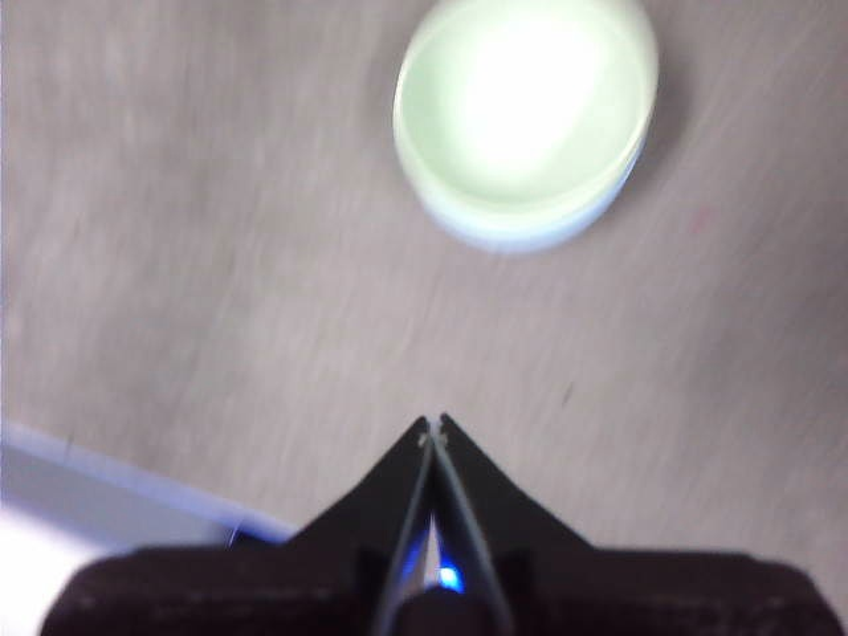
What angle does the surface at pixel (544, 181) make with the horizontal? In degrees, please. 44
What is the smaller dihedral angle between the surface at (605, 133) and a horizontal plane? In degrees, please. 63
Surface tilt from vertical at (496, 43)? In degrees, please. 8
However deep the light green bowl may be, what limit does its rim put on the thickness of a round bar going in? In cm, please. 12.9
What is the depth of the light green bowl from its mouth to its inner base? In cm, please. 7.9
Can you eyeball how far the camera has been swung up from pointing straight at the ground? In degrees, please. 17
